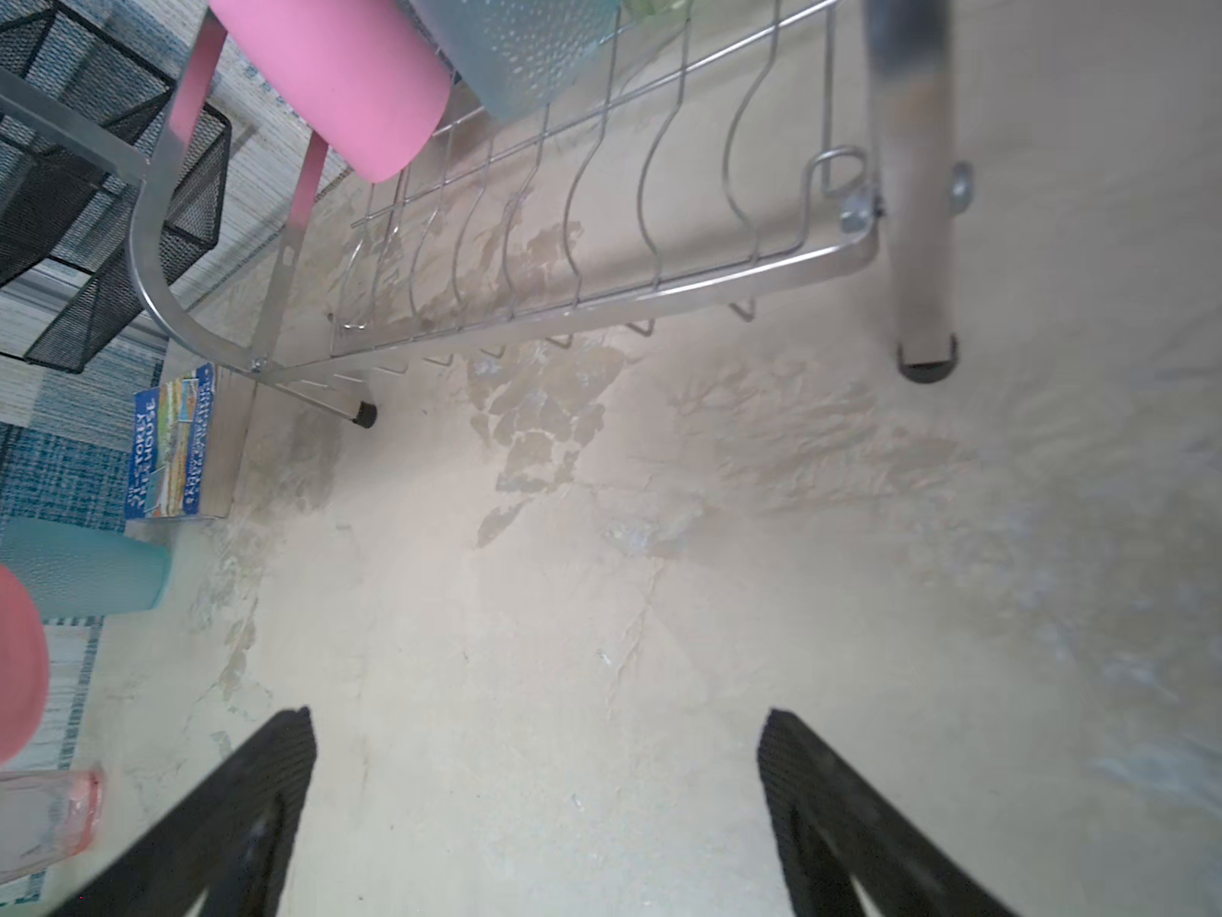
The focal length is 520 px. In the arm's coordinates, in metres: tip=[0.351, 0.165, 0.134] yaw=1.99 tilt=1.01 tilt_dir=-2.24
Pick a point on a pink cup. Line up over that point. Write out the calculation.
Pink cup: pixel (341, 55)
Going straight down, the gripper lands at: (728, 710)
Offset right in the picture ≈ -0.110 m
Offset up in the picture ≈ 0.278 m
Picture right, in the arm's axes = (cos(yaw), sin(yaw)) = (cos(1.99), sin(1.99)) = (-0.407, 0.913)
Picture up, in the arm's axes = (-sin(yaw), cos(yaw)) = (-0.913, -0.407)
Move = offset right × picture right + offset up × picture up = -0.110 × (-0.407, 0.913) + 0.278 × (-0.913, -0.407) = (-0.209, -0.214) m
Target = tip + move = (0.351, 0.165) + (-0.209, -0.214) = (0.142, -0.049) m
Length of the move = √((-0.209)² + (-0.214)²) = 0.299 m
Lined up already (within 0.02 m)? 0.299 ≥ 0.02, so no
